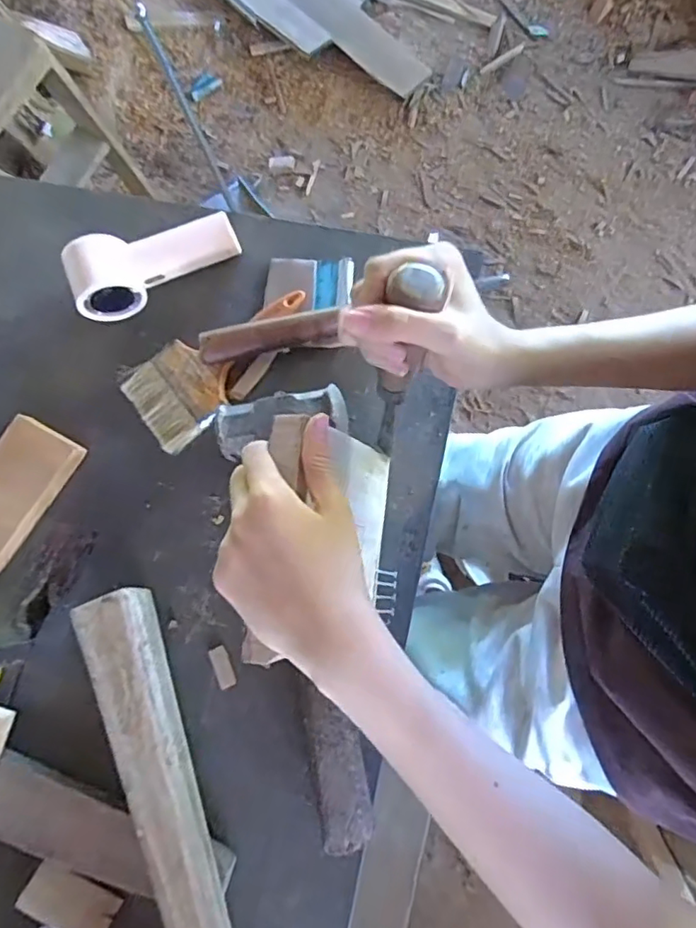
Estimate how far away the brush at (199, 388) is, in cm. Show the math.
Edges: (147, 429), (300, 290)
Physical span across the line of sight ≈ 19.9 cm
Span in pixels = sqrt((300 - 147)^2 + (429 - 290)^2) = 207 px
Focal length ≈ 560 px
Depth = focal length * physical span / span in pixels = 560 * 19.9 / 207 = 53.8 cm
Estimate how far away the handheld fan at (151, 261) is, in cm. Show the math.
Edges: (69, 288), (237, 238)
Physical span across the line of sight ≈ 17.1 cm
Span in pixels = sqrt((237 - 69)^2 + (288 - 238)^2) = 175 px
Depth = focal length * physical span / span in pixels = 560 * 17.1 / 175 = 54.7 cm
